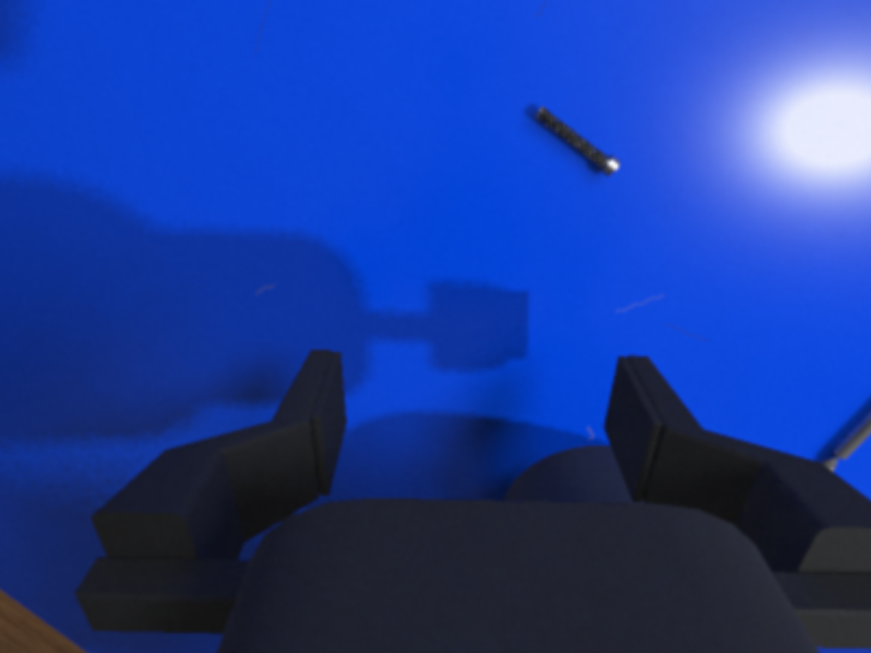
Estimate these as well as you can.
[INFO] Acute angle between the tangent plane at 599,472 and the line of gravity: 12°
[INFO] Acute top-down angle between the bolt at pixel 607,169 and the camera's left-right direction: 35°
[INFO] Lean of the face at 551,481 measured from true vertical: 12°
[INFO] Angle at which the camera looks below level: 63°
